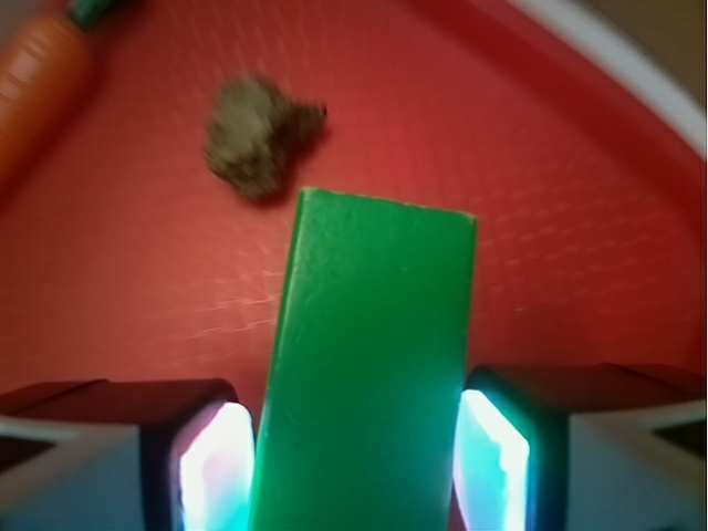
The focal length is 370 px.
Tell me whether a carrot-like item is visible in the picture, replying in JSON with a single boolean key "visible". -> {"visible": true}
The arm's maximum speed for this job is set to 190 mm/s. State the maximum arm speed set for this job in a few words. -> 190 mm/s
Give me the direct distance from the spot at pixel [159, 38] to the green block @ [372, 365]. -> Straight line: 15.2 cm.
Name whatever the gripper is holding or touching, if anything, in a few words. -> a green block
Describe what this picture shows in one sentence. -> A close-up from a gripper's camera shows a green block between the gripper's fingers over a red surface, with a small lumpy brownish object and part of an orange carrot-like item nearby.
